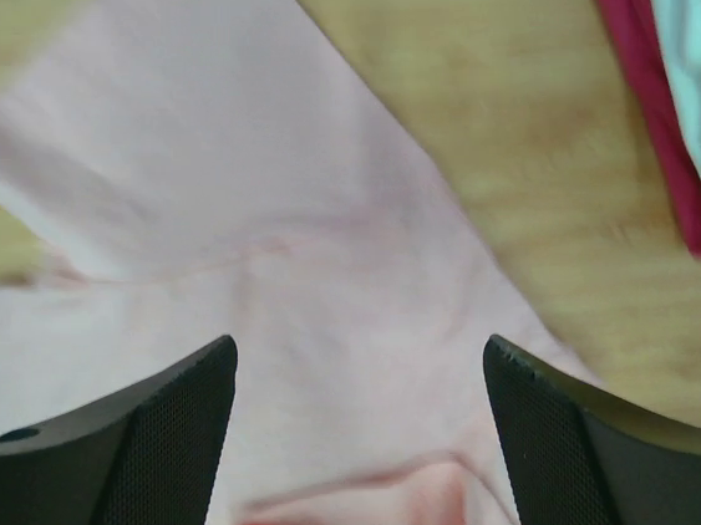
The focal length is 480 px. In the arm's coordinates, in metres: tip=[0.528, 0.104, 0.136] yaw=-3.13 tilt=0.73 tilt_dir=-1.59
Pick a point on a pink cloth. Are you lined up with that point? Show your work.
Pink cloth: at (213, 178)
Spot straight below the gripper: (357, 290)
Error right in the picture ≈ -0.075 m
Error up in the picture ≈ 0.061 m
Picture right, in the arm's axes = (cos(yaw), sin(yaw)) = (cos(-3.13), sin(-3.13)) = (-1.000, -0.012)
Picture up, in the arm's axes = (-sin(yaw), cos(yaw)) = (0.012, -1.000)
Move = error right * picture right + error up * picture up = -0.075 * (-1.000, -0.012) + 0.061 * (0.012, -1.000) = (0.076, -0.060) m
Target = tip + move = (0.528, 0.104) + (0.076, -0.060) = (0.604, 0.044) m
Length of the move = sqrt(0.076^2 + (-0.060)^2) = 0.097 m
Lined up (within 0.02 m)? 0.097 >= 0.02, so no
